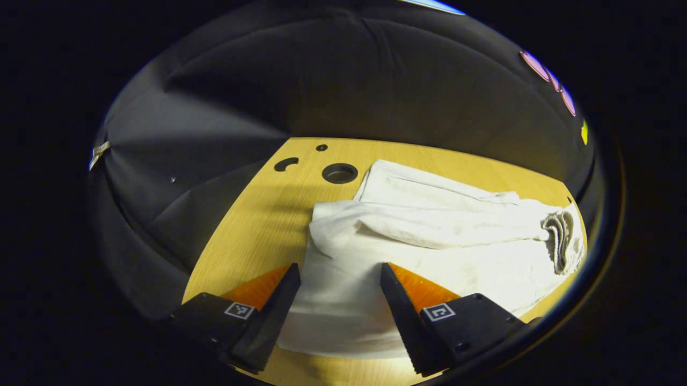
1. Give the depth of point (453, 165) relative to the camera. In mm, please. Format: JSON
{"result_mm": 268}
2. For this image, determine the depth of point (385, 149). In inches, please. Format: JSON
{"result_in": 11.9}
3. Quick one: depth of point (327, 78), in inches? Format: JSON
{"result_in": 8.1}
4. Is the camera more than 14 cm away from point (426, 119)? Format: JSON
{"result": true}
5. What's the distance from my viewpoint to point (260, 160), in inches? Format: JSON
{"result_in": 14.0}
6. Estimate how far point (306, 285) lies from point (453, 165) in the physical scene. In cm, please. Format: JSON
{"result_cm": 31.4}
